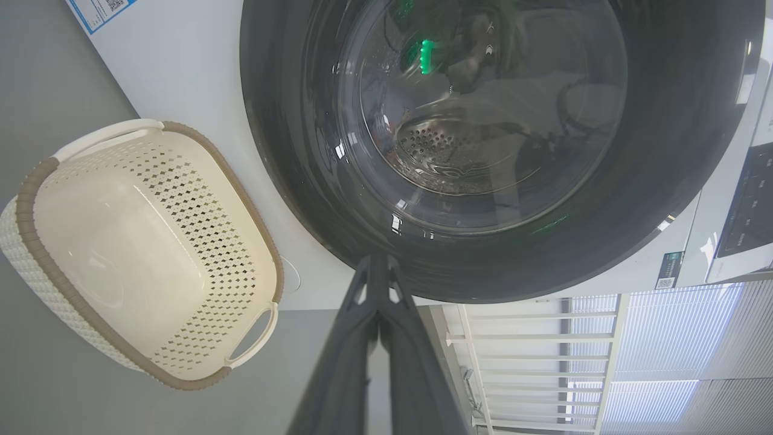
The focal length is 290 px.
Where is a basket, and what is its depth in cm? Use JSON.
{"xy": [137, 245], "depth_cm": 39.8}
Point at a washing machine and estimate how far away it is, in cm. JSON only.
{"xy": [519, 142], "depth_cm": 31.7}
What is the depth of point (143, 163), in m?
0.368
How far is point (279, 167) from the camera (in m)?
0.345
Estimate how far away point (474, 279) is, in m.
0.372
